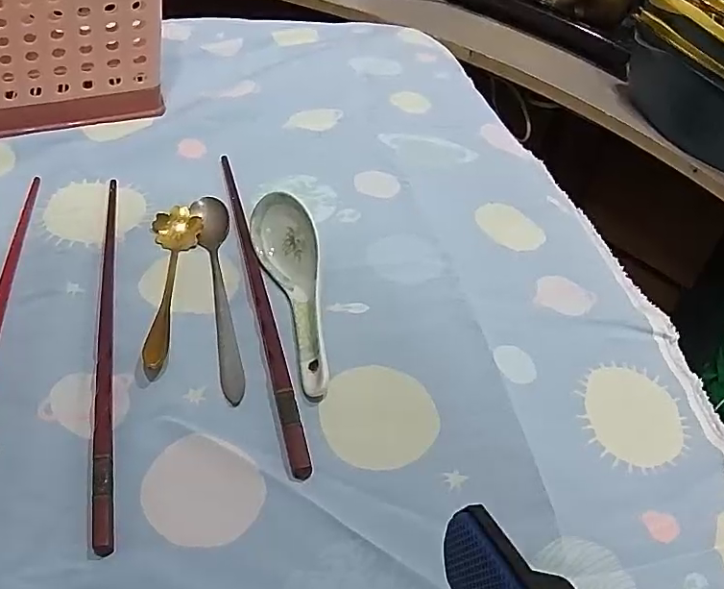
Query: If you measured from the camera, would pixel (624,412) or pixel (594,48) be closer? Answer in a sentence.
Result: Pixel (624,412) is nearer.
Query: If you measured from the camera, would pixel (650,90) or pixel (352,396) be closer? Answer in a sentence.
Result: Pixel (352,396) is nearer.
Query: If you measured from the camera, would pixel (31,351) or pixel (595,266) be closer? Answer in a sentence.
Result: Pixel (31,351) is nearer.
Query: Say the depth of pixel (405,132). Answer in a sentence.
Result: It's 43.8 cm away.
